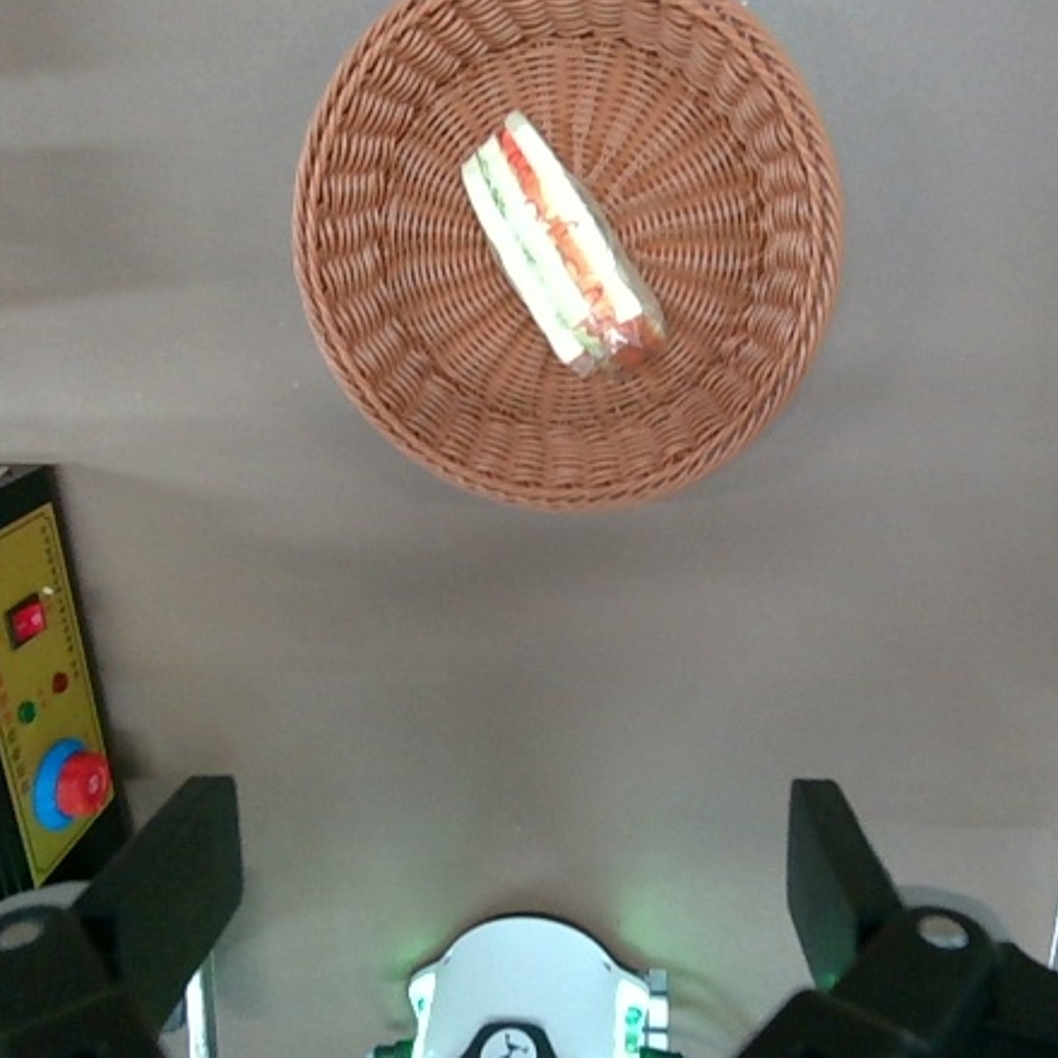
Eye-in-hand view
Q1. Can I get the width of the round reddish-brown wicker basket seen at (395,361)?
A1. I'd put it at 28.9 centimeters.

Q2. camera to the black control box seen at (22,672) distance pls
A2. About 58.1 centimeters from the camera.

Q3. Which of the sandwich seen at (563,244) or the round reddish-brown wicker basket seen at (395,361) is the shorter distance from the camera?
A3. The sandwich is closer.

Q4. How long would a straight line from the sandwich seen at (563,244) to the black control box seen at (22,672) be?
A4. That's roughly 43.4 centimeters.

